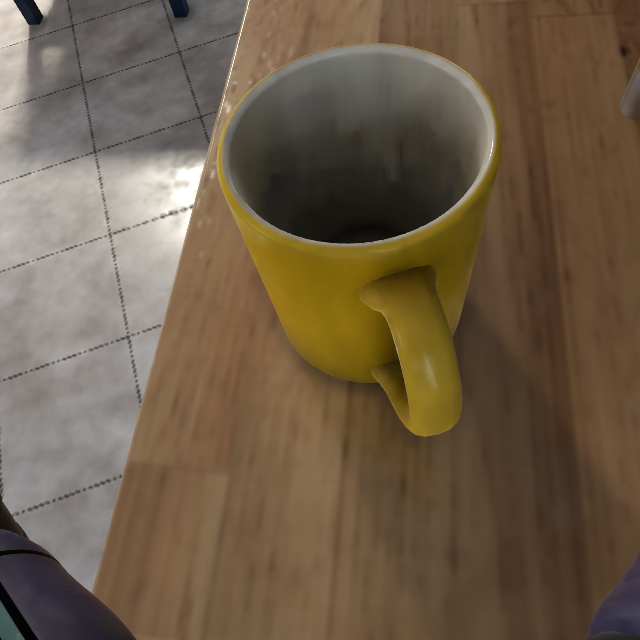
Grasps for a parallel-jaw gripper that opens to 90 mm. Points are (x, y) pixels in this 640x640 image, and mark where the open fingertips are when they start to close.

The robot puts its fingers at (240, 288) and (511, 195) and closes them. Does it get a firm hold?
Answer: Yes

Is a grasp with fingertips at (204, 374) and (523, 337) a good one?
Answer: No

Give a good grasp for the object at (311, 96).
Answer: [[220, 222], [500, 259]]

